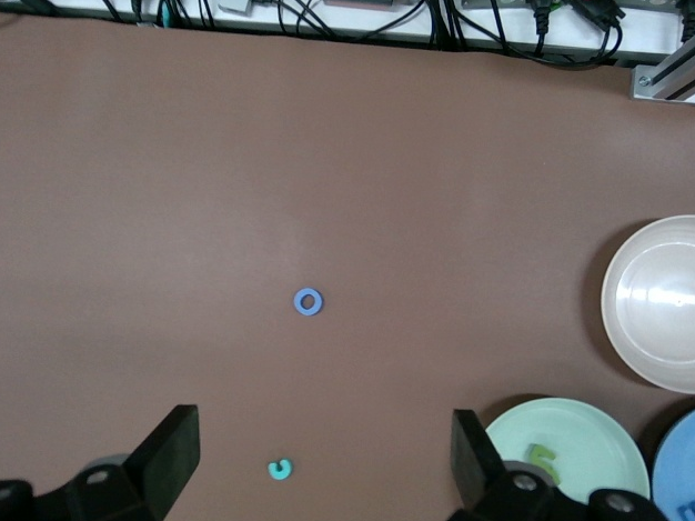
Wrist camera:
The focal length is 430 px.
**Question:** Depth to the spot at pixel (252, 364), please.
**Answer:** 52.3 cm

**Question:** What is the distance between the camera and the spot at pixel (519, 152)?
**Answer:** 51.7 cm

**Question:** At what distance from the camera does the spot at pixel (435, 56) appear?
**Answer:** 53.3 cm

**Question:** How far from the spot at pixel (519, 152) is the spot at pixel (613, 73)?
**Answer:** 15.0 cm

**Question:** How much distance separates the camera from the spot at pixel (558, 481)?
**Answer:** 48.1 cm

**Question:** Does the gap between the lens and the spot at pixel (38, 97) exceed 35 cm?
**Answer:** yes

